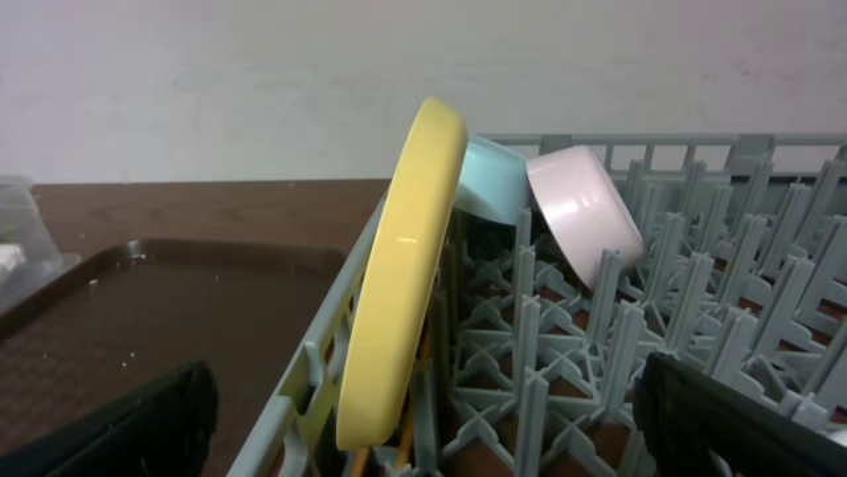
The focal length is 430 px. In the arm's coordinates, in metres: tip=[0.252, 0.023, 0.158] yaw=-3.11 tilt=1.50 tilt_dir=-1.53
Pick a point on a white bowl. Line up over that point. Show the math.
White bowl: at (584, 210)
Going straight down, the gripper lands: below the picture
Gap right in the picture ≈ 0.108 m
Gap up in the picture ≈ 0.206 m
Picture right, in the arm's axes = (cos(yaw), sin(yaw)) = (cos(-3.11), sin(-3.11)) = (-1.000, -0.032)
Picture up, in the arm's axes = (-sin(yaw), cos(yaw)) = (0.032, -1.000)
Move = gap right × picture right + gap up × picture up = 0.108 × (-1.000, -0.032) + 0.206 × (0.032, -1.000) = (-0.101, -0.209) m
Target = tip + move = (0.252, 0.023) + (-0.101, -0.209) = (0.151, -0.186) m
Length of the move = √((-0.101)² + (-0.209)²) = 0.232 m
Lined up before moving (within 0.02 m)? 0.232 ≥ 0.02, so no
